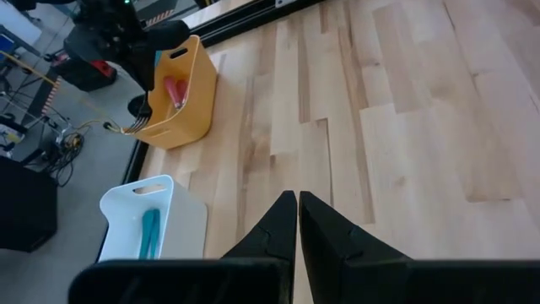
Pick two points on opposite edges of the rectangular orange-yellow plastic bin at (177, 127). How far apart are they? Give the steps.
True size ≈ 20.0 cm
Edges: (165, 149), (200, 43)
Apparent size = √((200 − 165)² + (149 − 43)²) = 112 px
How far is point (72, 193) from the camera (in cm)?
217.1
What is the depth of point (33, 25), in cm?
405.2
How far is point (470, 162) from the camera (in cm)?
28.1
